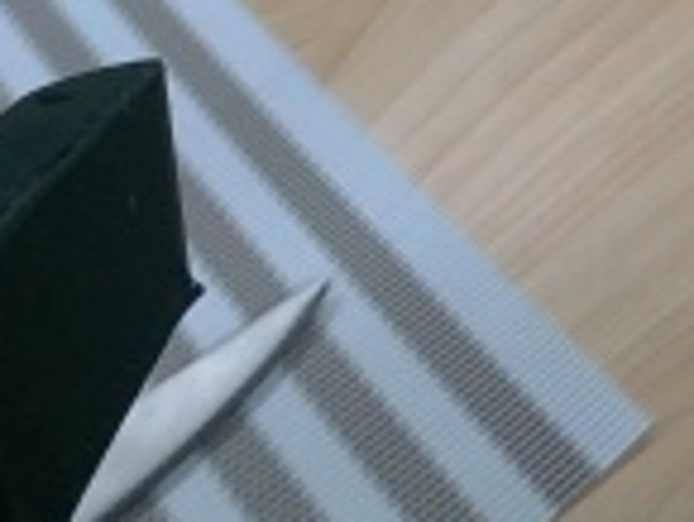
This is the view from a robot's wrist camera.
> How much distance separates the camera from pixel 361,308?
About 8.9 inches.
> I'd like the distance from the camera to pixel 342,347.
About 8.8 inches.
> Please report the distance between the lens and pixel 260,471.
About 8.4 inches.
> depth from camera for pixel 658,83
About 9.7 inches.
